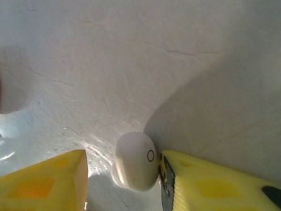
need width of the white earbud located at <136, 170>
Answer in cm.
-> 1.6 cm
